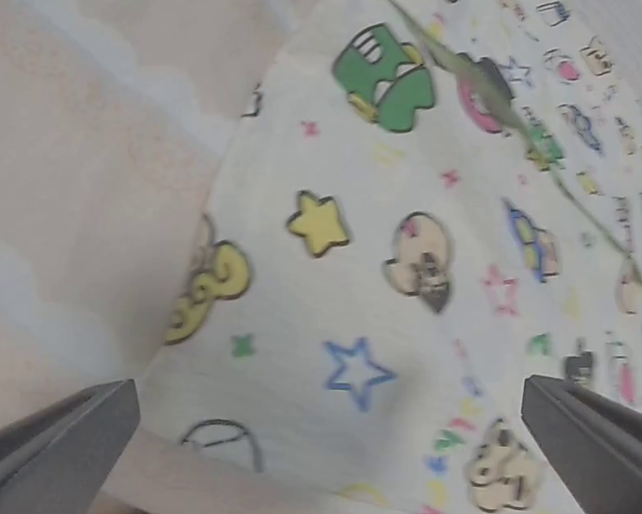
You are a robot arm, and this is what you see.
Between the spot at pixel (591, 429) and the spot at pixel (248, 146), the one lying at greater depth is the spot at pixel (248, 146).
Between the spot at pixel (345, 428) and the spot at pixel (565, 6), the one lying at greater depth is the spot at pixel (565, 6).
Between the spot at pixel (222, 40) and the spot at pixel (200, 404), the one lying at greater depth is the spot at pixel (222, 40).
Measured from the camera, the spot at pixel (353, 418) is 5.4in away.
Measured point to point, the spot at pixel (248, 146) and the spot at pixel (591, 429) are 4.8in apart.
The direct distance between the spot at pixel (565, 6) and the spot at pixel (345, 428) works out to 18.4in.
